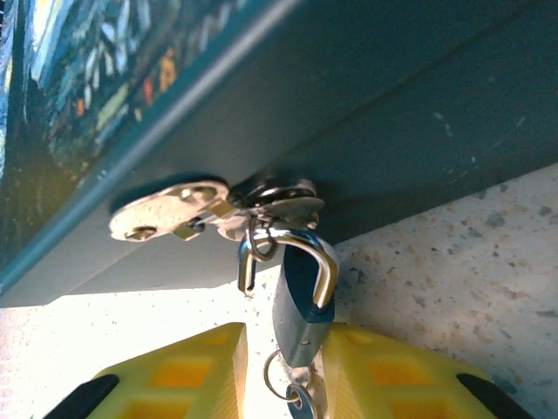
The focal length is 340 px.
- What is the distance between the camera and the silver plate at (x=170, y=218)?
- It's 0.054 metres away.
- Along the viewing direction, how far away is pixel (x=486, y=308)?
- Roughly 0.075 metres from the viewpoint.
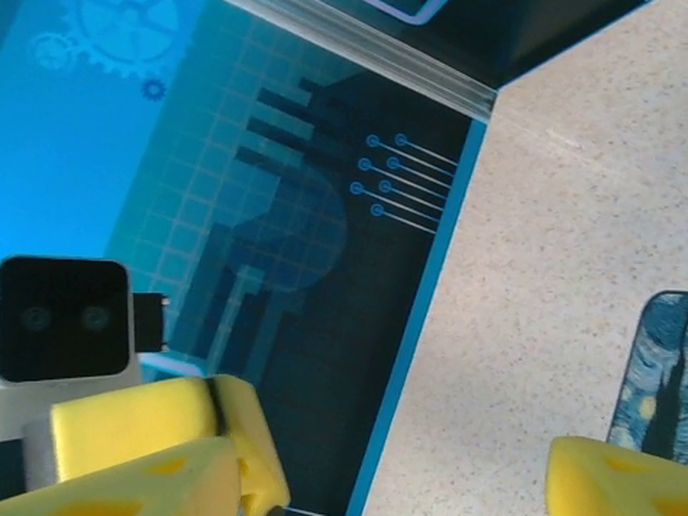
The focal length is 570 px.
- What is the distance between the camera and pixel (x=58, y=192)?
- It's 0.722 metres away.
- Along the viewing direction, how far away is pixel (x=420, y=263)?
- Roughly 0.834 metres from the viewpoint.
